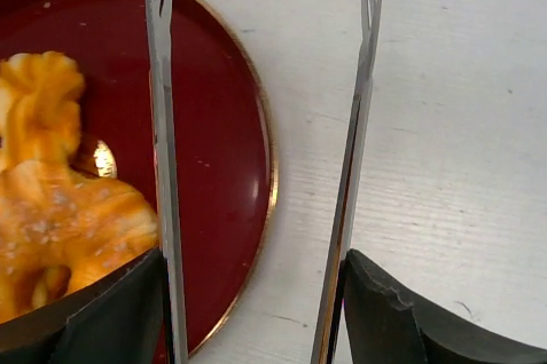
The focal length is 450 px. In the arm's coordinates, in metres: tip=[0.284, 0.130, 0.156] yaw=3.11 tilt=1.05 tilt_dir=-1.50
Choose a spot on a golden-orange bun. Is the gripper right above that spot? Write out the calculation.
Golden-orange bun: at (45, 227)
Where the gripper would land: (301, 269)
Error right in the image: about -0.137 m
Error up in the image: about 0.021 m
Image right, in the arm's axes = (cos(yaw), sin(yaw)) = (cos(3.11), sin(3.11)) = (-1.000, 0.032)
Image up, in the arm's axes = (-sin(yaw), cos(yaw)) = (-0.032, -1.000)
Move = error right * image right + error up * image up = -0.137 * (-1.000, 0.032) + 0.021 * (-0.032, -1.000) = (0.136, -0.025) m
Goal = tip + move = (0.284, 0.130) + (0.136, -0.025) = (0.420, 0.105) m
Distance to move = sqrt(0.136^2 + (-0.025)^2) = 0.138 m
Lined up (within 0.02 m)? 0.138 >= 0.02, so no
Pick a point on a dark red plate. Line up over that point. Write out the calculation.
Dark red plate: at (78, 8)
Where the gripper would land: (301, 269)
Error right in the image: about -0.163 m
Error up in the image: about 0.189 m
Image right, in the arm's axes = (cos(yaw), sin(yaw)) = (cos(3.11), sin(3.11)) = (-1.000, 0.032)
Image up, in the arm's axes = (-sin(yaw), cos(yaw)) = (-0.032, -1.000)
Move = error right * image right + error up * image up = -0.163 * (-1.000, 0.032) + 0.189 * (-0.032, -1.000) = (0.157, -0.194) m
Goal = tip + move = (0.284, 0.130) + (0.157, -0.194) = (0.441, -0.064) m
Distance to move = sqrt(0.157^2 + (-0.194)^2) = 0.250 m
Already lined up (within 0.02 m)? 0.250 >= 0.02, so no
